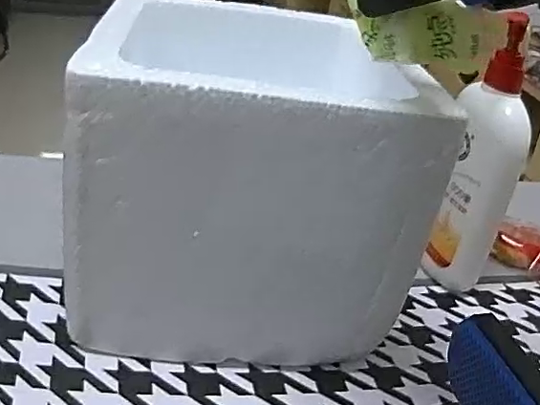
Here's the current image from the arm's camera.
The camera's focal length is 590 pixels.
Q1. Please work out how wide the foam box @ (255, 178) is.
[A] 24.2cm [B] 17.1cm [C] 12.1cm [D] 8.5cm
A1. B

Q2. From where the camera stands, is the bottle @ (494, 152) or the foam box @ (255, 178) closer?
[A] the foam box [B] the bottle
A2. A

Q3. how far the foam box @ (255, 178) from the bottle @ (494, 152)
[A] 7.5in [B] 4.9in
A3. A

